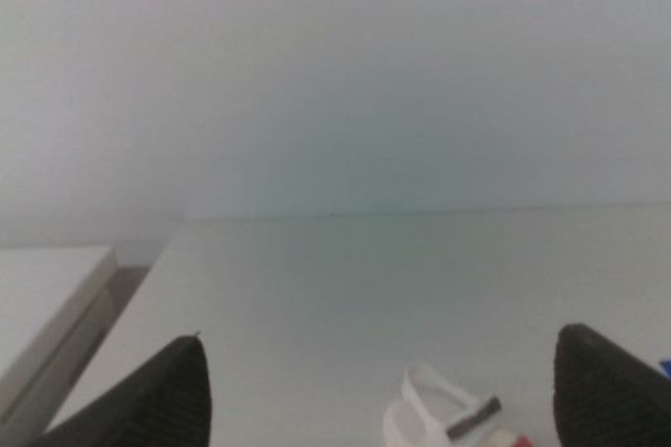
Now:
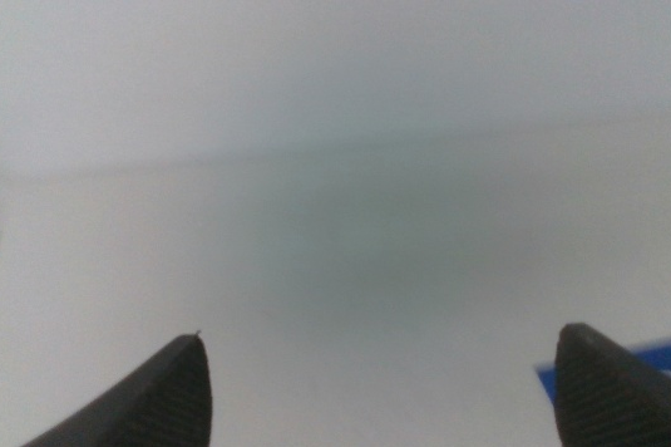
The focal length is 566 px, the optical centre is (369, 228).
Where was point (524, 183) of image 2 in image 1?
[634, 219]
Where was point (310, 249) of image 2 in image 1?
[423, 256]
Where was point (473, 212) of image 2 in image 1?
[582, 238]
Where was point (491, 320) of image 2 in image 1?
[604, 314]
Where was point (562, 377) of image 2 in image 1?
on the gripper
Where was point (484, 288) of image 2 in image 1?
[596, 291]
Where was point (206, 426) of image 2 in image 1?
on the gripper
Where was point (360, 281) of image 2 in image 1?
[471, 280]
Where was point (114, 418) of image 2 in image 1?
on the gripper
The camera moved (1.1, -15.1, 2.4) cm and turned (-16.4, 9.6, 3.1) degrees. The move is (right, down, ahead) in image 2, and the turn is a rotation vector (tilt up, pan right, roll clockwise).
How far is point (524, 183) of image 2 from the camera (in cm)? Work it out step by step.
Match in image 1: (634, 219)
Lens distortion: small
Without the rotation = (634, 219) rotated by (16.4, -9.6, -3.1) degrees = (530, 45)
Disparity in y = 45 − 183 = -138 px
Pixels from centre = 45 − 228 = -183 px
Depth = (focal length × move down − pixels from centre × move ahead) ÷ disparity = (566 × (-15.1) − (-183) × 2.4) ÷ (-138) = (-8546.6 − (-439.2)) ÷ (-138) = -8107.4 ÷ (-138) = 58.7 cm
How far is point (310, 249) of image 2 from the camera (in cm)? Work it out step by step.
Match in image 1: (423, 256)
Lens distortion: small
Without the rotation = (423, 256) rotated by (16.4, -9.6, -3.1) degrees = (324, 91)
Disparity in y = 91 − 249 = -158 px
Pixels from centre = 91 − 228 = -137 px
Depth = (focal length × move down − pixels from centre × move ahead) ÷ disparity = (566 × (-15.1) − (-137) × 2.4) ÷ (-158) = (-8546.6 − (-328.8)) ÷ (-158) = -8217.8 ÷ (-158) = 52.0 cm
